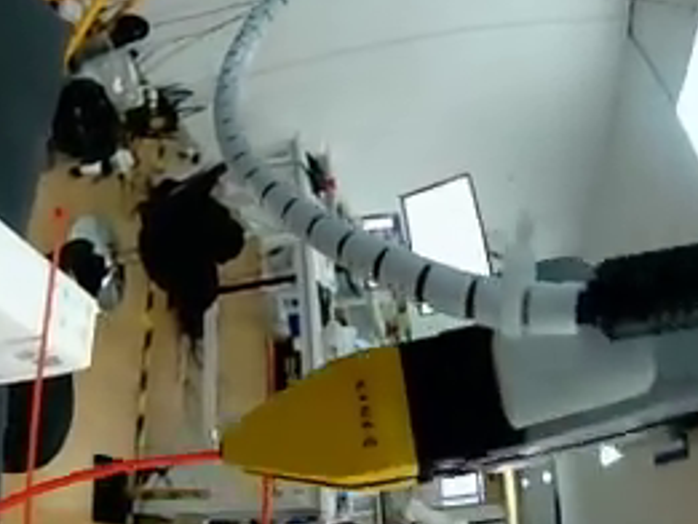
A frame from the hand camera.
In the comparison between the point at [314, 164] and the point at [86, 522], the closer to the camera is the point at [86, 522].
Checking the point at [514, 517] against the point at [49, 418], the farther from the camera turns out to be the point at [514, 517].
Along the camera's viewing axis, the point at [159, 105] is 2.7 meters out.
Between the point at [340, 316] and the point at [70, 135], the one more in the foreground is the point at [70, 135].
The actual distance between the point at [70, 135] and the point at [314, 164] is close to 1.1 meters.
